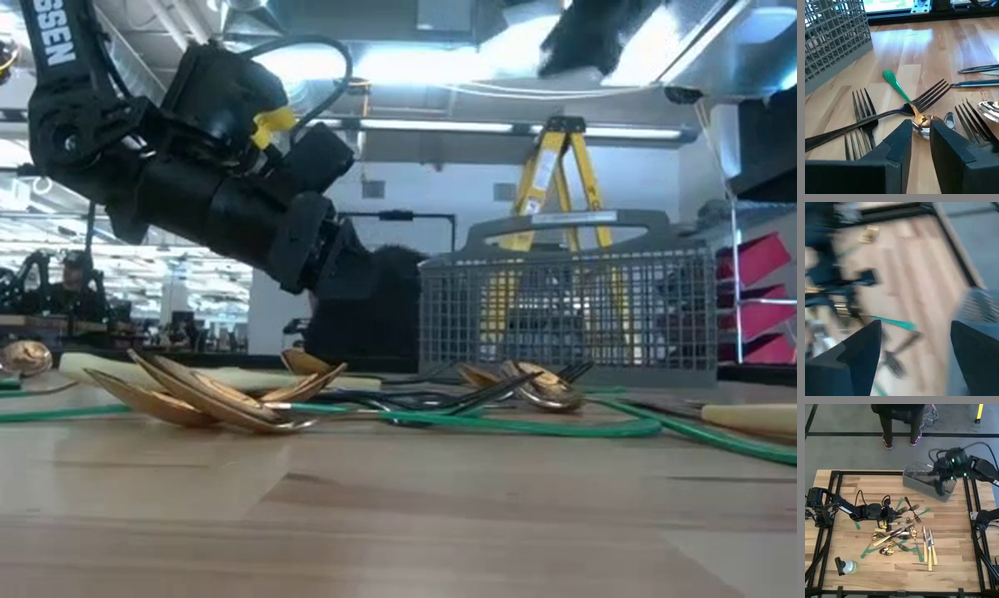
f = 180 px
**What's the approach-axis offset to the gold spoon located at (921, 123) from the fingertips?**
around 7.2 cm

